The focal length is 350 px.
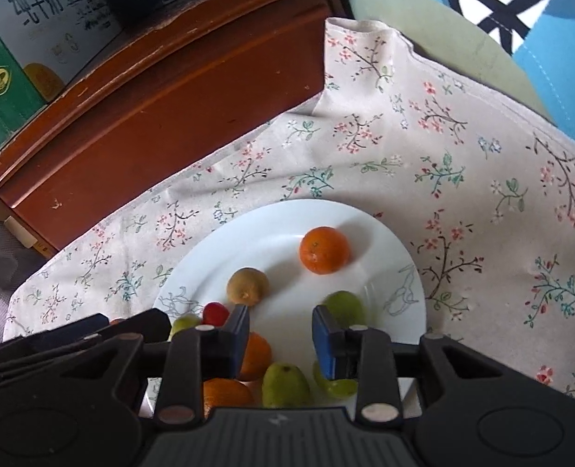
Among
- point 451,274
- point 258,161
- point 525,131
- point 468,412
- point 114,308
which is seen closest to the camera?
point 468,412

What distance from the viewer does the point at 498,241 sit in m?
0.20

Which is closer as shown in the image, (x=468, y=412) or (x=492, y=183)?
(x=468, y=412)

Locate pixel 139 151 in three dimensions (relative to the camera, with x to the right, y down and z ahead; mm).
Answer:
(-157, -88, 338)

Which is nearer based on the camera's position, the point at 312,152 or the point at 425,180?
the point at 425,180

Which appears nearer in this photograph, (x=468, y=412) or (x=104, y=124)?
(x=468, y=412)

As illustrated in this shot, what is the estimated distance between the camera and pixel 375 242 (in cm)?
22.7

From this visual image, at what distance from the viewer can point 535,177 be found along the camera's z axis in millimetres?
164

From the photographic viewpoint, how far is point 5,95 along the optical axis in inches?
9.10

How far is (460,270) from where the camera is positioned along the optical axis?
0.670 ft

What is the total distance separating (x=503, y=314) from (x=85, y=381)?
0.679ft

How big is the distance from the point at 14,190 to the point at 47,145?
83mm

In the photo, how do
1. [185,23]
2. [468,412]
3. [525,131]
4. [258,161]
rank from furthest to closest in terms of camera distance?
1. [258,161]
2. [185,23]
3. [525,131]
4. [468,412]

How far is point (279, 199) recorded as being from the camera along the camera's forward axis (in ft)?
0.98

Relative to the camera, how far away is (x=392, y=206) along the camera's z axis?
254 millimetres

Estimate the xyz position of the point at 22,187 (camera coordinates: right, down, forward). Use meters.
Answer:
(-0.305, -0.053, 0.312)

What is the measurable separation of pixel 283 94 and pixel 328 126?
0.06 metres

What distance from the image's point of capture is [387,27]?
25.4 centimetres

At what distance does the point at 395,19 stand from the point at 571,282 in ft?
0.77

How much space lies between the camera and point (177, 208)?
336 millimetres

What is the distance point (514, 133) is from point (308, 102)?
0.23 metres

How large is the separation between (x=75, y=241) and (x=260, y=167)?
26.0 centimetres

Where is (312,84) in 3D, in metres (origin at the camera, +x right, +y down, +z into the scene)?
(0.027, -0.158, 0.344)
